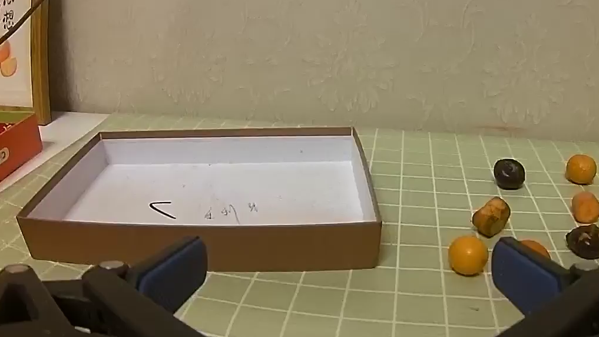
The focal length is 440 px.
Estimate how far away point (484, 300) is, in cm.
32.1
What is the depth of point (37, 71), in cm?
62.8
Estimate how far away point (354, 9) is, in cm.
62.7
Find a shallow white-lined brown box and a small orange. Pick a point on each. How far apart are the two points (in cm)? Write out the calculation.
Shallow white-lined brown box: at (272, 200), depth ≈ 46.0 cm
Small orange: at (465, 253), depth ≈ 34.5 cm
Difference across the image ≈ 18.1 cm
Depth difference = 46.0 − 34.5 = 11.5 cm
Straight-line distance = √(difference across the image² + depth difference²) = √(18.1² + 11.5²) = 21.4 cm
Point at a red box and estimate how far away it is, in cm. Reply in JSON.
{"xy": [10, 144], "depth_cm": 47.4}
